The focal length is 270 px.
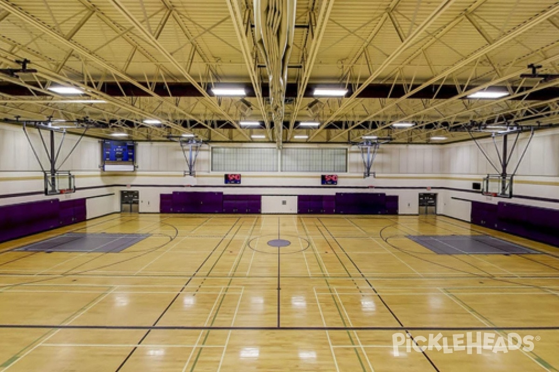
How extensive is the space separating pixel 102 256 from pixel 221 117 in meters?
9.49

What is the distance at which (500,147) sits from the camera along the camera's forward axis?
17156 mm

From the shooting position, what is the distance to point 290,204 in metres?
22.8

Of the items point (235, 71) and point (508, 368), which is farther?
point (235, 71)

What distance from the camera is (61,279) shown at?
8.61 meters

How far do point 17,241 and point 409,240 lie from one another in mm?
19418

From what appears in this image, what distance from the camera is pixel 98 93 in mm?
8148

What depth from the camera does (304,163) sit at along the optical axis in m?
22.8

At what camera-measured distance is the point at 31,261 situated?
10.3 m

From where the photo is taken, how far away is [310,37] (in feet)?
20.5

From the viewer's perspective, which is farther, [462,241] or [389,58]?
[462,241]

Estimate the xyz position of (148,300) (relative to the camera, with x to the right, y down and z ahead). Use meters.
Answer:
(-3.47, 3.04, 7.30)

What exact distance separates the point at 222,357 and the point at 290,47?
5.55 meters

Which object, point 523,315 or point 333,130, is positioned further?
point 333,130

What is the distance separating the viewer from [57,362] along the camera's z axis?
4914 millimetres

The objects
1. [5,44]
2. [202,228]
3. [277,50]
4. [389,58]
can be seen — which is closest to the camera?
[277,50]

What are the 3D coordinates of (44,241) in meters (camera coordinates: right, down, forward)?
(-11.31, 2.69, 13.25)

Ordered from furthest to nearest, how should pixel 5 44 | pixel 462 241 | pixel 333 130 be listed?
pixel 333 130, pixel 462 241, pixel 5 44

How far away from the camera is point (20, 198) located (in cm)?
1457

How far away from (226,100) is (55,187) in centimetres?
1167

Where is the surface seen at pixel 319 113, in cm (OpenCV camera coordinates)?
(216, -392, 1476)

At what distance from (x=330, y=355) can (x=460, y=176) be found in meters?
20.4

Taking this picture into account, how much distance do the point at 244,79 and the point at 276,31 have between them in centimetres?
632
